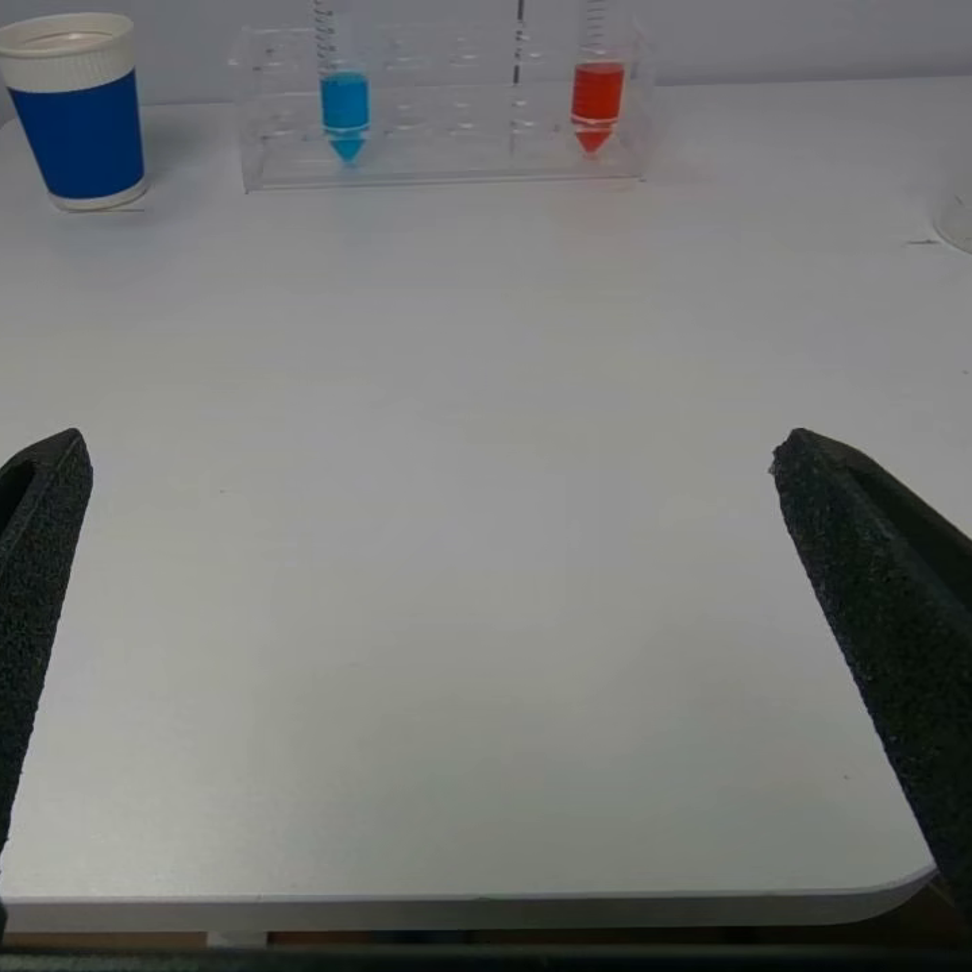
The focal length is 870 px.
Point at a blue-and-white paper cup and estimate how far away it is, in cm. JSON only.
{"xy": [68, 65], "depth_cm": 46.4}
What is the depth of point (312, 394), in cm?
36.8
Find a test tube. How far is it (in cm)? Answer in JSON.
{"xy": [344, 89], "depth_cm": 50.7}
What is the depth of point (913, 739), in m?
0.09
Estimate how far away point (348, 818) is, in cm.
22.6
